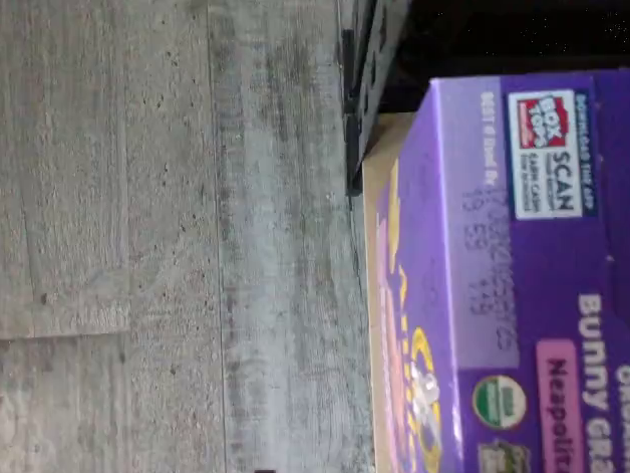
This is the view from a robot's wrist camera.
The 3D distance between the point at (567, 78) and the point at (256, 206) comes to 288 mm.
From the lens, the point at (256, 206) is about 393 mm away.
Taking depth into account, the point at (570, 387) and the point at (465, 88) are 61 mm apart.
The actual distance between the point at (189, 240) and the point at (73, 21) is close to 163 mm.
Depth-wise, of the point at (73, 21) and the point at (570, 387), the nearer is the point at (570, 387).
